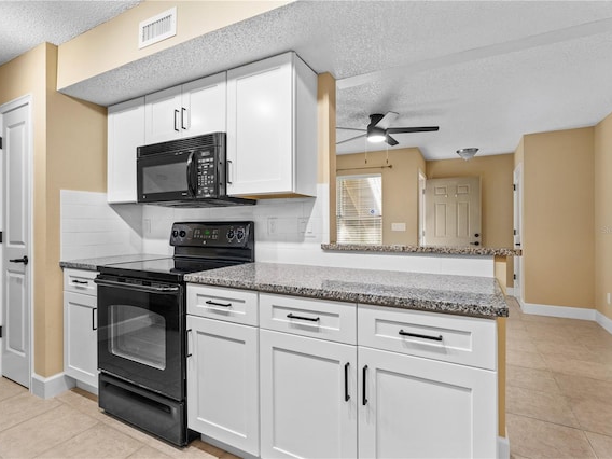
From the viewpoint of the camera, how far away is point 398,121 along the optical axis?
432 centimetres

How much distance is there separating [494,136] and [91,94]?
15.7ft

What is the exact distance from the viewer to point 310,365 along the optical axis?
148 centimetres

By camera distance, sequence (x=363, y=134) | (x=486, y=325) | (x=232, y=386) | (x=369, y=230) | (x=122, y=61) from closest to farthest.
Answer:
(x=486, y=325)
(x=232, y=386)
(x=122, y=61)
(x=363, y=134)
(x=369, y=230)

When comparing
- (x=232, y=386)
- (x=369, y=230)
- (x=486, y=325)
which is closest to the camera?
(x=486, y=325)

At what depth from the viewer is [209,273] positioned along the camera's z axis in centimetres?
183

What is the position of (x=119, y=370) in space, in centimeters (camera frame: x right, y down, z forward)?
(-109, 82, 201)

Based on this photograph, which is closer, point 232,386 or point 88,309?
point 232,386

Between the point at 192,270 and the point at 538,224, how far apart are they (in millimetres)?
4677

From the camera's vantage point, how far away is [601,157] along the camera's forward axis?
419 centimetres

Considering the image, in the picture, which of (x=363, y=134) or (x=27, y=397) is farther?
(x=363, y=134)

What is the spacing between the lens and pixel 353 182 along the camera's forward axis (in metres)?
6.36

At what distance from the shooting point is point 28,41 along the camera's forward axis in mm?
2290

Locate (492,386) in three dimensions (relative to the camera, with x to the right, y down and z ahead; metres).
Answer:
(0.61, 0.52, 1.17)

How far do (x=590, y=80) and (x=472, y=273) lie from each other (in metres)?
2.48

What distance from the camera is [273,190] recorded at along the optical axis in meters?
1.99

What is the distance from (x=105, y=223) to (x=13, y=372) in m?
1.27

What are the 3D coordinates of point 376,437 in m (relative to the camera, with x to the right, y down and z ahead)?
(0.27, 0.80, 1.36)

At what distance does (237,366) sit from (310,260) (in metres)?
0.84

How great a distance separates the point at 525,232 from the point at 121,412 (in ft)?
16.5

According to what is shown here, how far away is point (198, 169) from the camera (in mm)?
2167

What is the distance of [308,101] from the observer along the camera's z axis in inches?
84.3

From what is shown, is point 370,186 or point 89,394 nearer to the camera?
point 89,394
